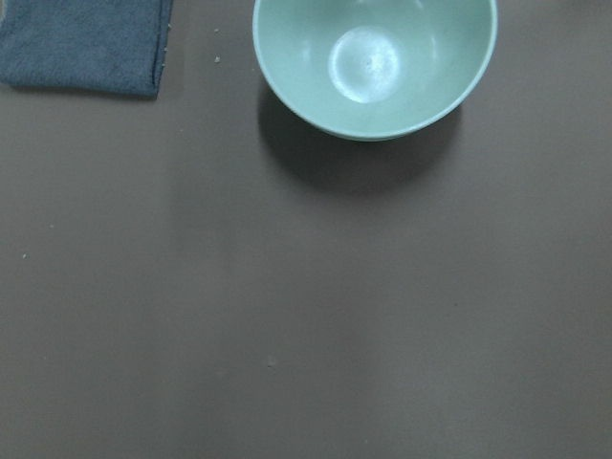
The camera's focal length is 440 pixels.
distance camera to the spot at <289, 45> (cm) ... 28
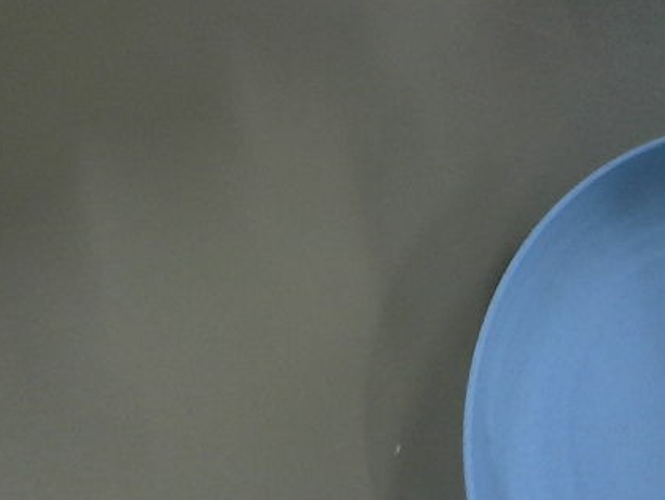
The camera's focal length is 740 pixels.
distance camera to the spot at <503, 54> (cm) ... 30
